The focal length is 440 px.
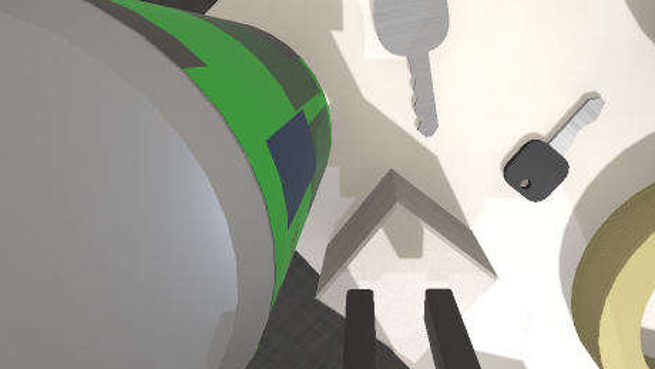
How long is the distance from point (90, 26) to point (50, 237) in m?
0.03

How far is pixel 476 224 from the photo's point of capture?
17.0 cm

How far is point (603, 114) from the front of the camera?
15.3 centimetres

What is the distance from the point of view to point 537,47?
0.489 feet

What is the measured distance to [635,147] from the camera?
15.5 centimetres

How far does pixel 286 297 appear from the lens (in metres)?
0.19

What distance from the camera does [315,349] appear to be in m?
0.19

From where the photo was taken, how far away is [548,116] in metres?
0.15

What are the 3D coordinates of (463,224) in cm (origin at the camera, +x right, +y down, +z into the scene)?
(5.4, 1.6, 16.8)

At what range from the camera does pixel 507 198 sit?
0.17 meters

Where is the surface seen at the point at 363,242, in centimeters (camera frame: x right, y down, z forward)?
(1.1, 1.8, 13.3)
